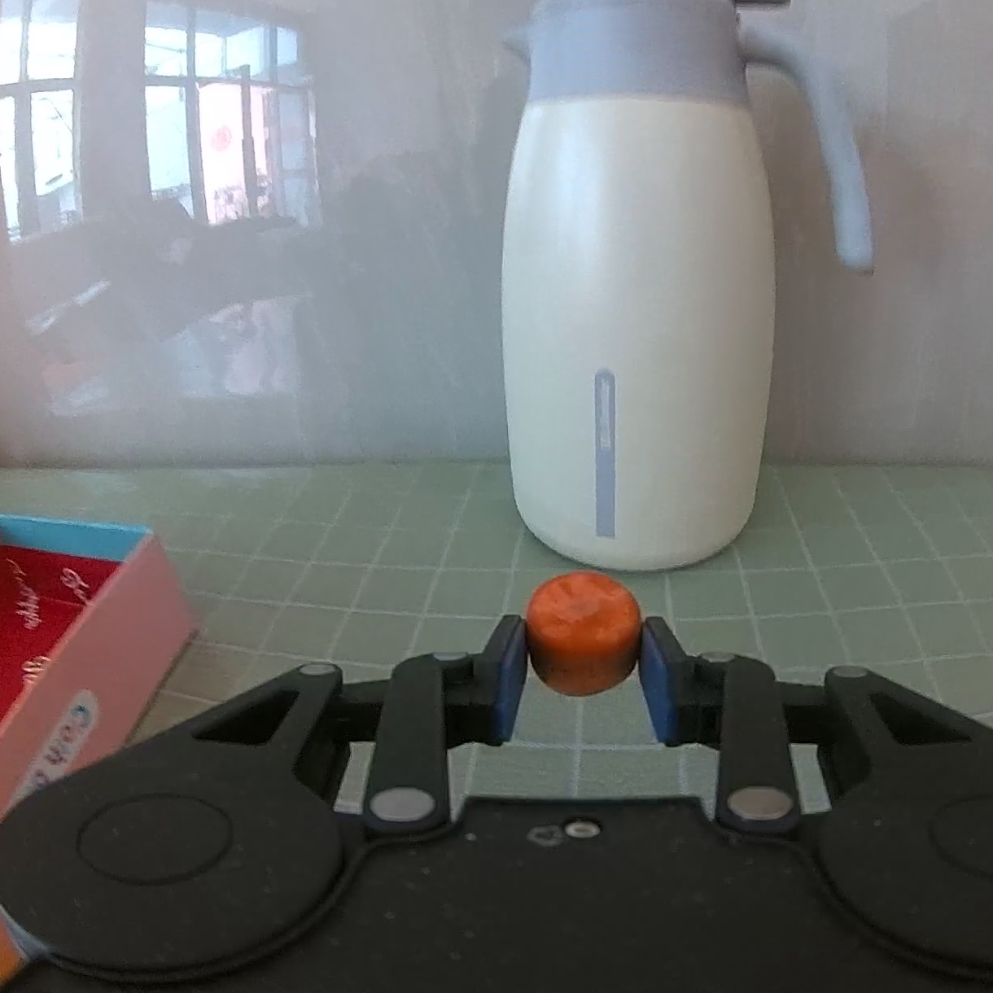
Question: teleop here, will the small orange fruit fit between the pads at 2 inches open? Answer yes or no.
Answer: Yes

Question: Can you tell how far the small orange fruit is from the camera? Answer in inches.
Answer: 4.6 inches

